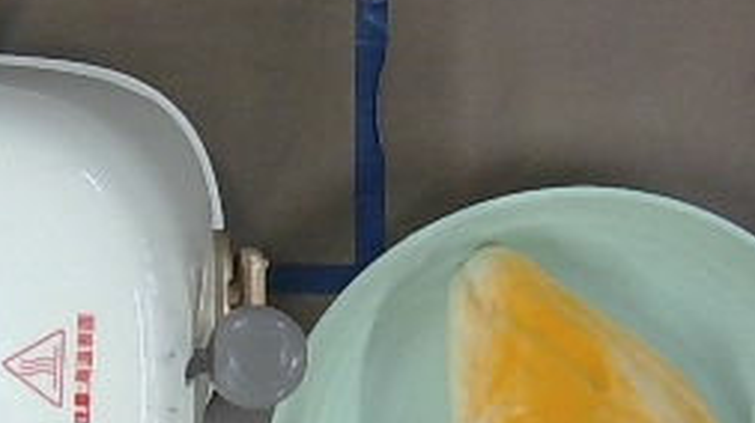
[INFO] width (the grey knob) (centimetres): 2
